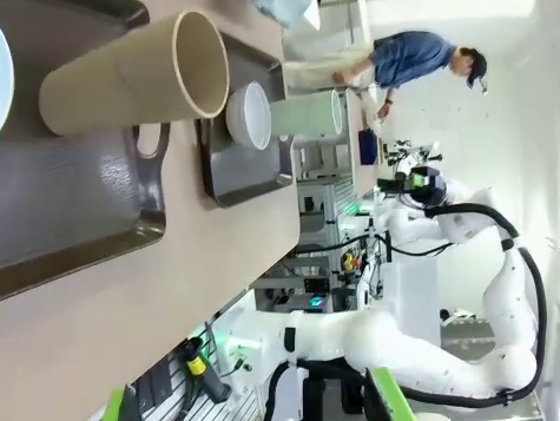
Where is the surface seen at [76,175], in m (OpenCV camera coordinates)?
(-0.200, -0.037, 0.388)

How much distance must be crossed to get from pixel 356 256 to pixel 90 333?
7.548 feet

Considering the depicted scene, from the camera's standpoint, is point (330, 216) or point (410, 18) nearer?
point (330, 216)

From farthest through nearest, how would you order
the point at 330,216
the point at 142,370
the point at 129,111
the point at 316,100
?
the point at 330,216, the point at 316,100, the point at 142,370, the point at 129,111

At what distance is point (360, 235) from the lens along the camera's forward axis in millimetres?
2610

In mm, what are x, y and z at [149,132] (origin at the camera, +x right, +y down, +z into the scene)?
(-164, -99, 517)

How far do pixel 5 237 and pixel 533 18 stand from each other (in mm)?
4707

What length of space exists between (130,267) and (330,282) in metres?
2.064

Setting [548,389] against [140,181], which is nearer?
[140,181]

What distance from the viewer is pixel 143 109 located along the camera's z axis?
12.12 inches

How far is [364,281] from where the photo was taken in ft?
8.495

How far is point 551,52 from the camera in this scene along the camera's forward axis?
139.96 inches

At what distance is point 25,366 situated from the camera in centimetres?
31.0

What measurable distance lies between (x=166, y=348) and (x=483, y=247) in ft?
13.868

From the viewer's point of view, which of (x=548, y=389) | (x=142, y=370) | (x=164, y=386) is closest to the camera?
(x=142, y=370)

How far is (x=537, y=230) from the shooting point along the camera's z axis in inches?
167.72

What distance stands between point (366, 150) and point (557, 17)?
2741 millimetres

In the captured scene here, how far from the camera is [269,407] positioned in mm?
1091

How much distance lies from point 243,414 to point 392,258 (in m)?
1.897

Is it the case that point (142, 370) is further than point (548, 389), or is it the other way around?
point (548, 389)

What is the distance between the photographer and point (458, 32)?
13.031 ft

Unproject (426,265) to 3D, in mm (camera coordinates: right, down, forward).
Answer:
(934, 347, 2609)

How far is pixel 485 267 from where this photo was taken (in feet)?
13.464
